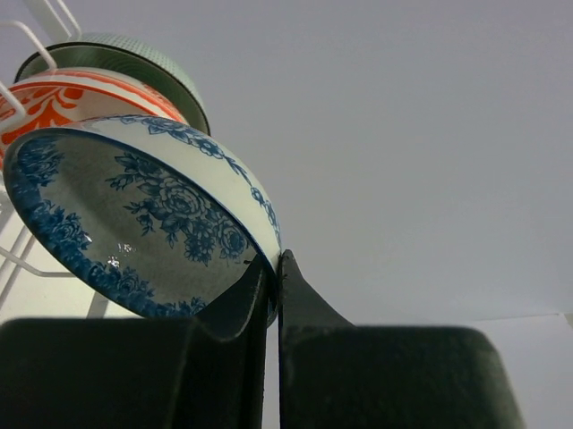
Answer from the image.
Which is the more distant of pixel (237, 303) and pixel (415, 178)?

The more distant is pixel (415, 178).

How much distance separates the camera from pixel (448, 308)?

I'd say 783 millimetres.

Camera-to-pixel (460, 45) range?

It's about 327 millimetres away.

Give me the depth of pixel (300, 295).

The depth is 92 millimetres.

closer one? pixel (498, 83) / pixel (270, 20)

Pixel (270, 20) is nearer.

